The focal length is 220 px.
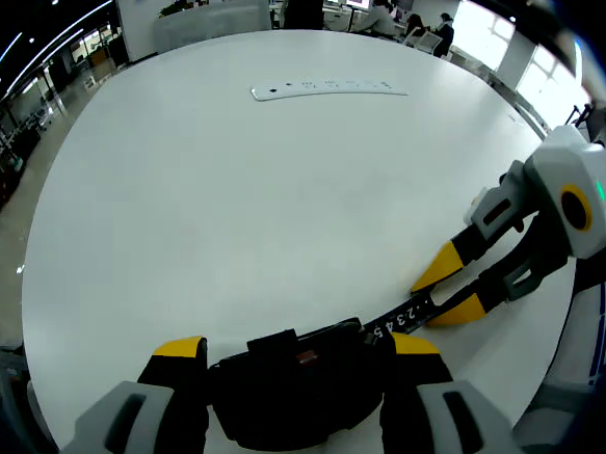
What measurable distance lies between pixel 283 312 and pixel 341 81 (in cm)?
36.7

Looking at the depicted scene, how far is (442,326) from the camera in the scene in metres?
0.141

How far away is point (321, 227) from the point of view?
0.574 feet

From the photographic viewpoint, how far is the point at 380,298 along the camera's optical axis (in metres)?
0.150

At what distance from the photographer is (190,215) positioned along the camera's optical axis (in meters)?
0.171

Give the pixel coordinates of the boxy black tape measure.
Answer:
(293, 396)

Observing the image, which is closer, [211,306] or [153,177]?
[211,306]

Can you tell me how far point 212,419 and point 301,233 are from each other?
0.157m

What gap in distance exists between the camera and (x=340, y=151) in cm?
22.1

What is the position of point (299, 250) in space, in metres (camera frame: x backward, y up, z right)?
(-0.164, -0.018, -0.002)

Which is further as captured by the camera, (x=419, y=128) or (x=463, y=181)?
(x=419, y=128)

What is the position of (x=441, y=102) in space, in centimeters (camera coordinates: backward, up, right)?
(-35.5, 28.0, 29.6)

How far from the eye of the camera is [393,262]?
0.542 ft

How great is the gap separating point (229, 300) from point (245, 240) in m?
0.047

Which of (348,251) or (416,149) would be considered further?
(416,149)

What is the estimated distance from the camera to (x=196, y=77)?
315 mm

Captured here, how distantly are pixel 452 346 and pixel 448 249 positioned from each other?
8.7cm

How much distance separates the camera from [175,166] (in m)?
0.197
